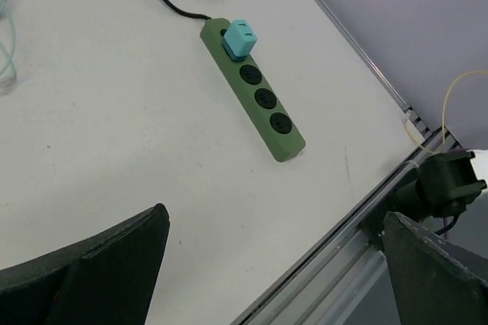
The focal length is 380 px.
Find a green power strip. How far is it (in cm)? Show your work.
Pixel: (245, 79)
Endpoints: (208, 20), (293, 155)
Apparent span = √((293 - 208)² + (155 - 20)²) = 160 px
Physical span ≈ 25.1 cm
Distance from the camera = focal length × physical span / apparent span = 380 × 25.1 / 160 = 59.6 cm
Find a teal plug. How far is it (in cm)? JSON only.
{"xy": [239, 36], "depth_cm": 53.4}
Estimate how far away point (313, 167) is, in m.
0.597
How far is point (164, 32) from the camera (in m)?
0.565
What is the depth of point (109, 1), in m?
0.539
